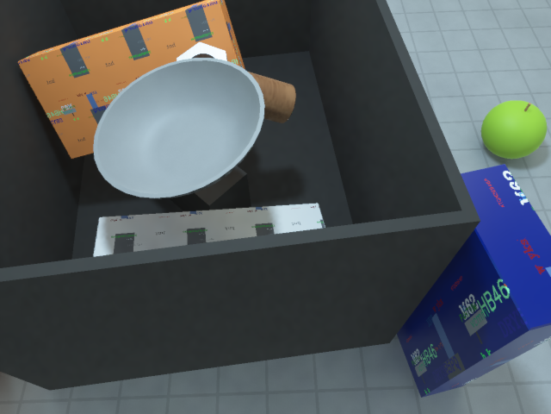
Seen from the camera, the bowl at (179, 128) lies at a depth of 13.2 inches.
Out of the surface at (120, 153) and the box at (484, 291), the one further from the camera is the surface at (120, 153).
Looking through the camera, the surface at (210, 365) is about 15.0 inches away.
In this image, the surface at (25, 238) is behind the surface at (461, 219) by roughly 5.9 inches.
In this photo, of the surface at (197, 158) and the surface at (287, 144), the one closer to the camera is the surface at (197, 158).
